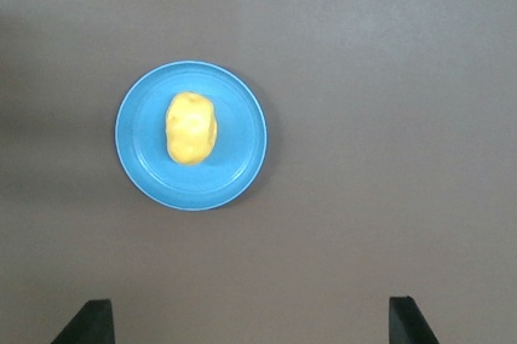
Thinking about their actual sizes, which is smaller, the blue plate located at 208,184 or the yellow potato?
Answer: The yellow potato.
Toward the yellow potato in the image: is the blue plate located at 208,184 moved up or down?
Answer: Up.
